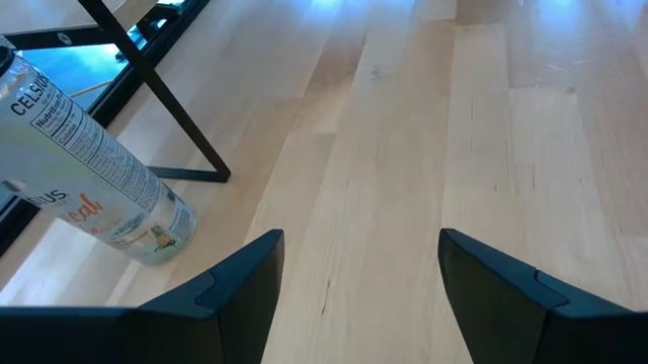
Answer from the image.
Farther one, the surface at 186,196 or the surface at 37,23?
the surface at 186,196
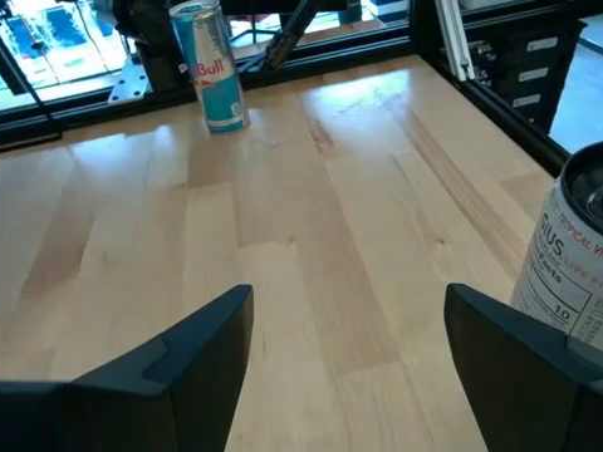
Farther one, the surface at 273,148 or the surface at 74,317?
the surface at 273,148
